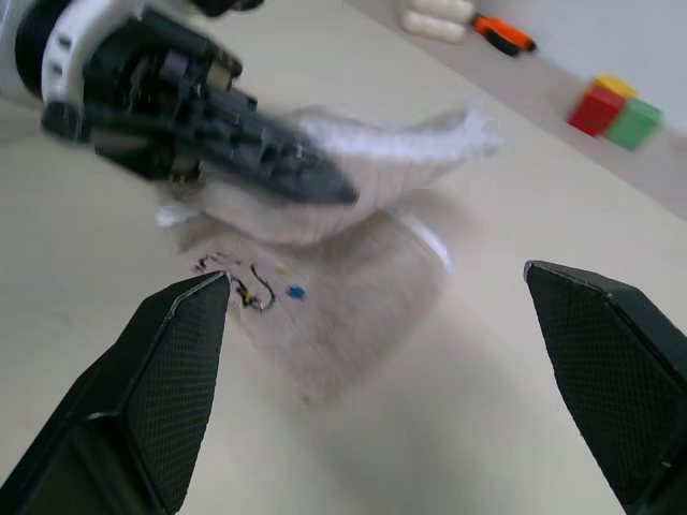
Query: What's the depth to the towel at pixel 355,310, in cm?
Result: Roughly 24.5 centimetres from the viewpoint.
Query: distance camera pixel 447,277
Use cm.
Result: The camera is 27.5 centimetres from pixel 447,277.
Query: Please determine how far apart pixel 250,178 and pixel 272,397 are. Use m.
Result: About 0.108 metres.
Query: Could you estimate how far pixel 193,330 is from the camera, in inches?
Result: The depth is 3.1 inches.
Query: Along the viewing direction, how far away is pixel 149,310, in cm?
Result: The depth is 7.4 centimetres.
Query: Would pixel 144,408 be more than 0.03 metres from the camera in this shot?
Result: yep
